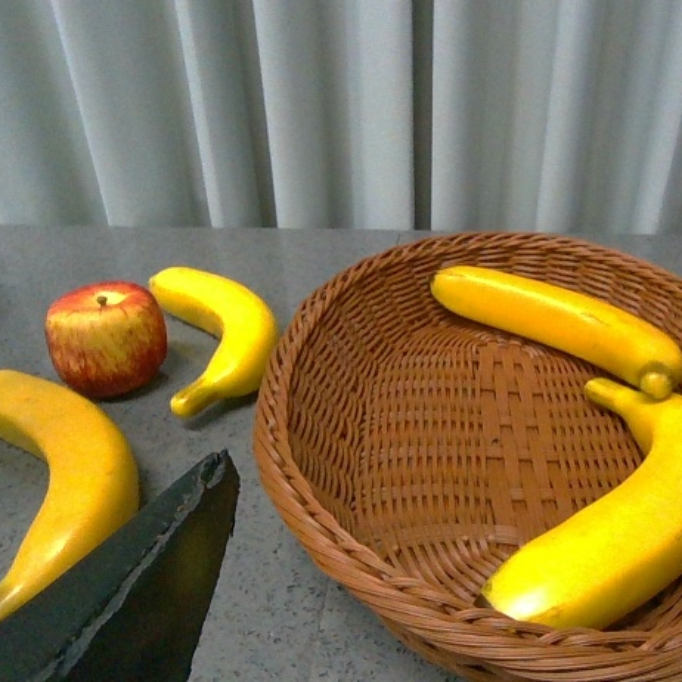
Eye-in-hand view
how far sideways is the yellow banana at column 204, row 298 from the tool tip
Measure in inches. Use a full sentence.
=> Lining my fingers up with the yellow banana at column 204, row 298 takes a sideways move of 6.3 in left.
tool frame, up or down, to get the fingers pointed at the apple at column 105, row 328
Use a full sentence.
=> In the gripper's frame, the vertical direction toward the apple at column 105, row 328 is down.
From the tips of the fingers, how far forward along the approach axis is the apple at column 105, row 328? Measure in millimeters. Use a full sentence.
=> Along where the gripper points, the separation between its tips and the apple at column 105, row 328 is 230 mm.
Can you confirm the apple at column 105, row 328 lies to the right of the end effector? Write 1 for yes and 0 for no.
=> 0
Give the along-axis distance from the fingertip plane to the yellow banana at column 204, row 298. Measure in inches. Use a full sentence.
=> Measured along the approach axis, the fingertips are short of the yellow banana at column 204, row 298 by 12.1 in.
